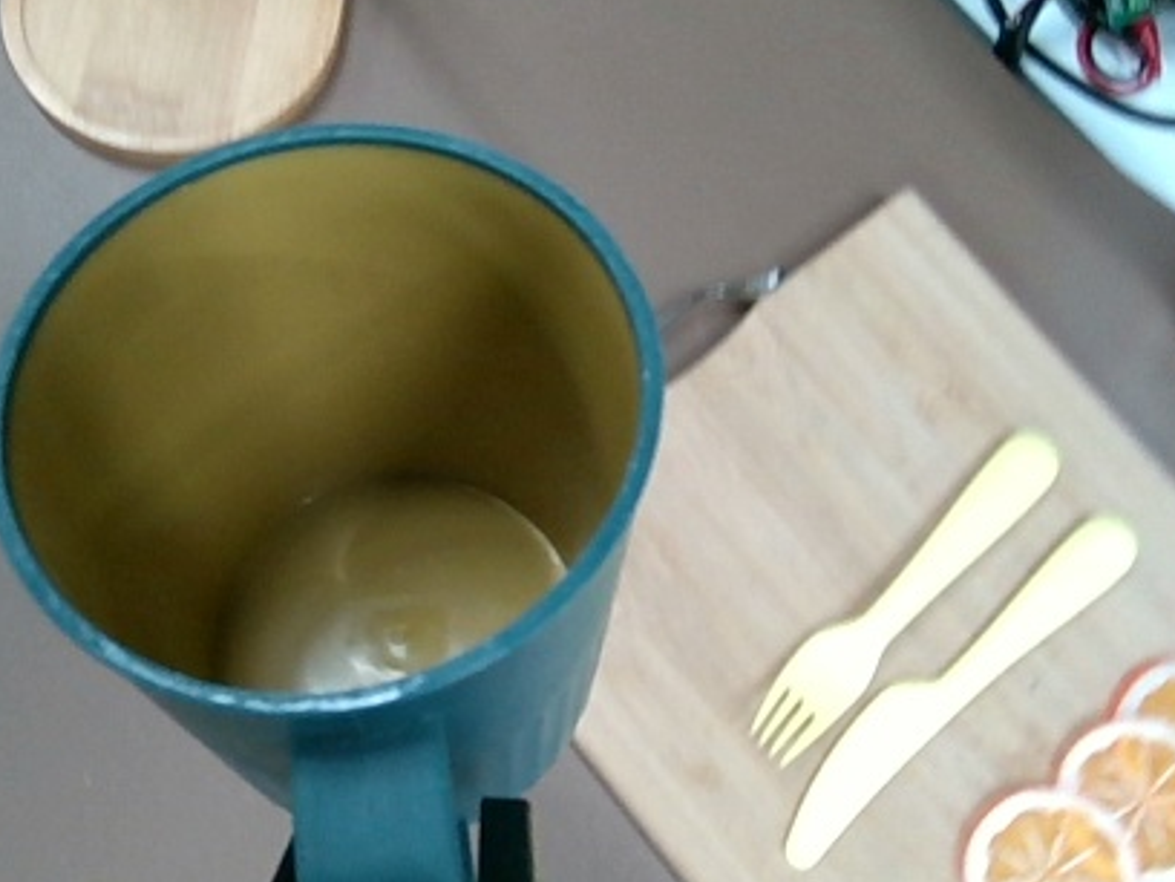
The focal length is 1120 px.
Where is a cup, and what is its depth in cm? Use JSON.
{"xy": [318, 442], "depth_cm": 20.8}
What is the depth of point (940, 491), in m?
0.42
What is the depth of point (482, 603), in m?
0.22
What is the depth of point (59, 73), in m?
0.44
